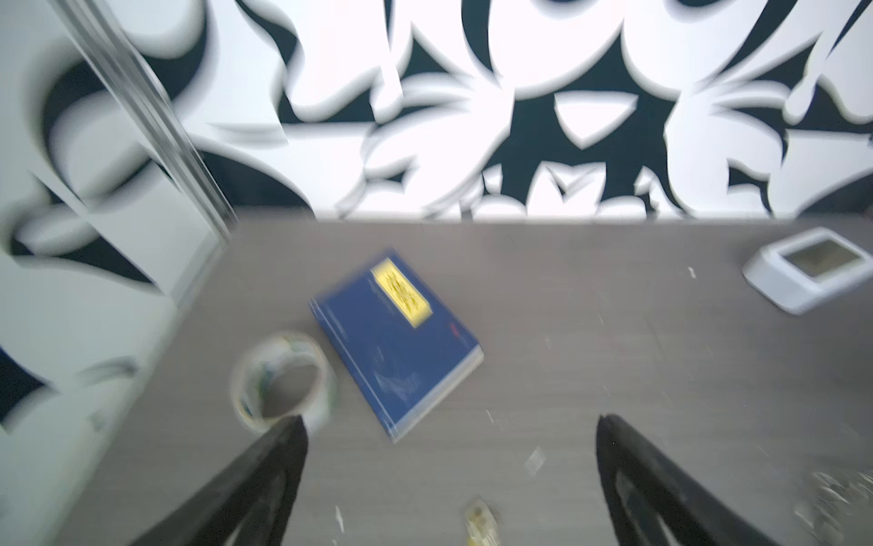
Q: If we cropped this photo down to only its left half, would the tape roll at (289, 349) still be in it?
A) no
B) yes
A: B)
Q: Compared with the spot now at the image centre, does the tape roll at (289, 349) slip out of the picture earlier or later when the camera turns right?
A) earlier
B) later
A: A)
